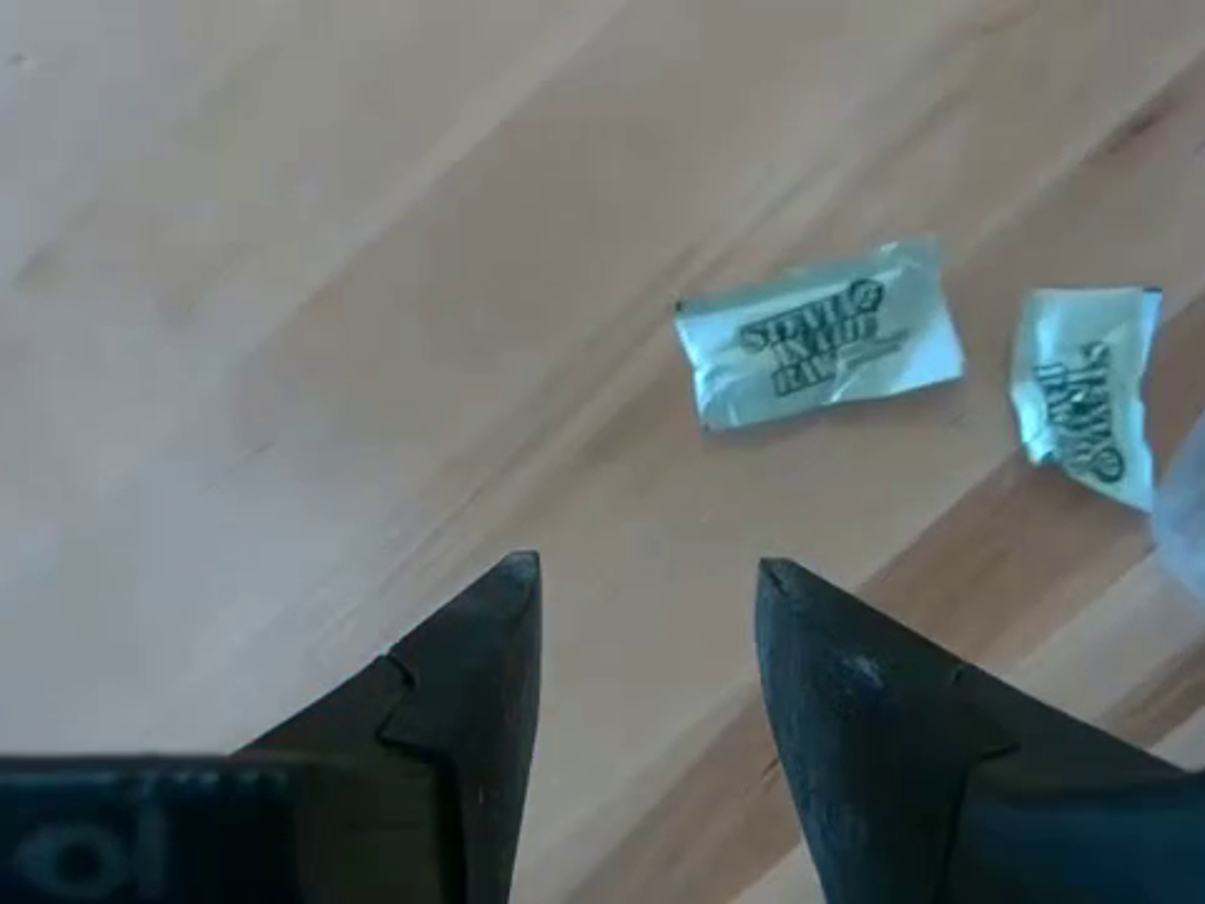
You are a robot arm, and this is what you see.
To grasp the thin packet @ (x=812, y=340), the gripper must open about 3.0 centimetres.
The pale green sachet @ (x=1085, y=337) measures 3.1 centimetres across.
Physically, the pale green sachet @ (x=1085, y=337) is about 4.4 centimetres in length.
